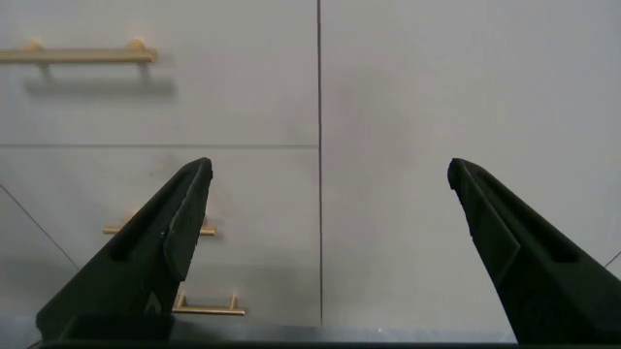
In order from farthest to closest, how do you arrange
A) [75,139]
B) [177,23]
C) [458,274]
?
[458,274] → [75,139] → [177,23]

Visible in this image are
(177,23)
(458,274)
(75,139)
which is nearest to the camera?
(177,23)

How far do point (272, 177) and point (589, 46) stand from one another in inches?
12.56

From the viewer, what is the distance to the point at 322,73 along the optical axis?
0.28 metres

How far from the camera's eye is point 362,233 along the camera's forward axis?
445mm

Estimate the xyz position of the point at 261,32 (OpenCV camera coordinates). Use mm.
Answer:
(-39, -116, 259)

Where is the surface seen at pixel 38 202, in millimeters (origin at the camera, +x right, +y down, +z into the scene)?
(-347, 36, 403)

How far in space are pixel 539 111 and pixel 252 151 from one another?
29.3 centimetres

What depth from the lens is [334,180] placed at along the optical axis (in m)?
0.38

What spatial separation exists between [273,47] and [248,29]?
0.02 metres

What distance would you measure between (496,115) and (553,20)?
9.0 centimetres

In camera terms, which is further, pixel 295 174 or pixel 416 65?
pixel 295 174

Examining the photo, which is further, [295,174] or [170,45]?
[295,174]

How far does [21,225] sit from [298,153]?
0.41 metres

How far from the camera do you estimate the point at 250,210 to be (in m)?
0.41

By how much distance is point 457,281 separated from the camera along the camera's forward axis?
54.0 centimetres

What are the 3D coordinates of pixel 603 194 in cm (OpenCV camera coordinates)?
(36.5, 2.5, 39.1)

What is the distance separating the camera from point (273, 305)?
606 mm

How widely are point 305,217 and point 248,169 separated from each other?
0.11 metres

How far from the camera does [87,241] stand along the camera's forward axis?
46.1 centimetres

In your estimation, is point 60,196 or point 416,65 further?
point 60,196

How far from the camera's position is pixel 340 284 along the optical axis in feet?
1.79

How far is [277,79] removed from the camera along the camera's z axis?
28.7cm
